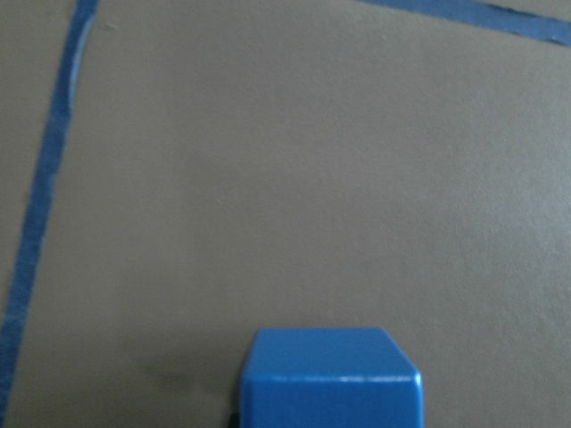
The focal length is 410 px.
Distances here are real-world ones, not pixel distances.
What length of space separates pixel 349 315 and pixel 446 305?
40 mm

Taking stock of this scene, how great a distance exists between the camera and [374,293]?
0.17 meters

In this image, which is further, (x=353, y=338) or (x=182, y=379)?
(x=182, y=379)

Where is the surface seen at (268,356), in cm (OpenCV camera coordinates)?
(-0.6, 4.3, 12.4)

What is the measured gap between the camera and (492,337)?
6.61 inches

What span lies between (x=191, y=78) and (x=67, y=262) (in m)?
0.09

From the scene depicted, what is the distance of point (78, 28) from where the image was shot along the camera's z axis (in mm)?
169

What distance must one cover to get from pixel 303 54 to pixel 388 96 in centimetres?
3.9

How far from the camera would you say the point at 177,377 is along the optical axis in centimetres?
16.8

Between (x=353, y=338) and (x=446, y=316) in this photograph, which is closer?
(x=353, y=338)

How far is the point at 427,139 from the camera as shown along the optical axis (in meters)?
0.17

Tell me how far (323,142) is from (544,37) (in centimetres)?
10.1

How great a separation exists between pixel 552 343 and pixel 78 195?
0.20 m

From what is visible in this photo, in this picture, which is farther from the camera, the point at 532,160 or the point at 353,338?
the point at 532,160

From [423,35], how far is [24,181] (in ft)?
0.57

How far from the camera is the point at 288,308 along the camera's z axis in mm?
168

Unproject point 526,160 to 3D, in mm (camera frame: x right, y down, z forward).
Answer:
(98, -21, 168)

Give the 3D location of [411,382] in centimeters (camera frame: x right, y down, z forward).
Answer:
(3.3, 4.6, 11.0)

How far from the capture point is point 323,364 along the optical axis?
118mm

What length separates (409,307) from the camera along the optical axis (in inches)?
6.61

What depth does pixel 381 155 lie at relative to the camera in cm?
16.9
